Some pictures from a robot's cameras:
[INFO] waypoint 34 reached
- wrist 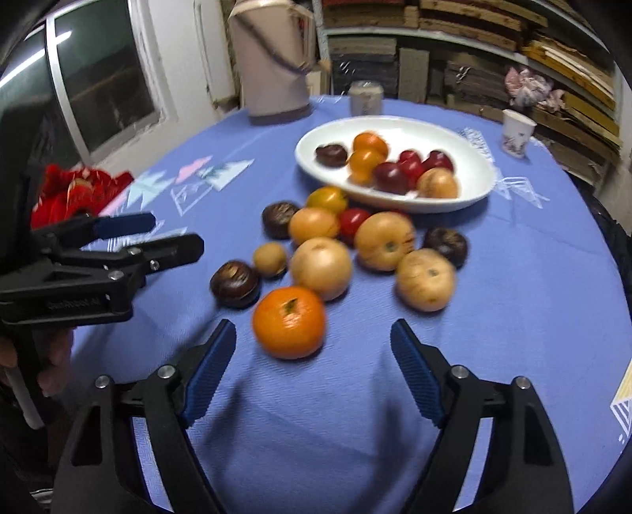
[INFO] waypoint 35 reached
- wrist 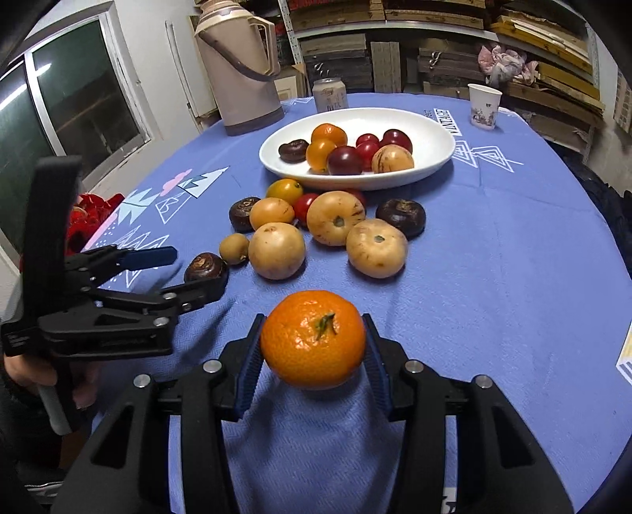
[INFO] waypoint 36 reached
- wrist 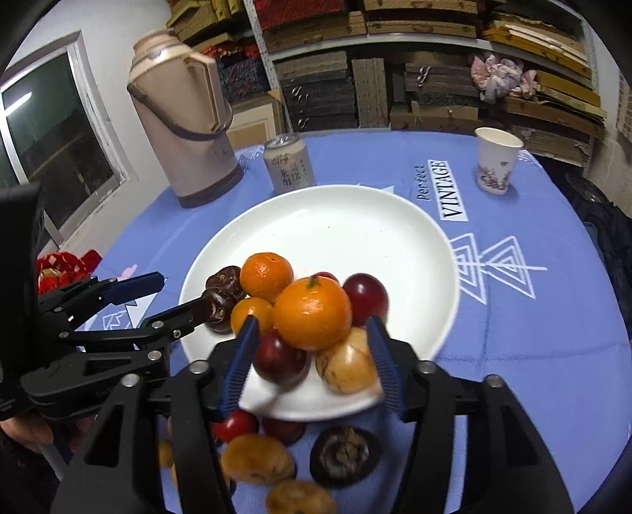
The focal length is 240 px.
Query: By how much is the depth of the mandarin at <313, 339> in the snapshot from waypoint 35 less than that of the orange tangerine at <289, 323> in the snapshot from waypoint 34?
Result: 3.7 cm
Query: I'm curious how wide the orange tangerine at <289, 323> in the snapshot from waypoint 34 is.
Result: 4.3 cm
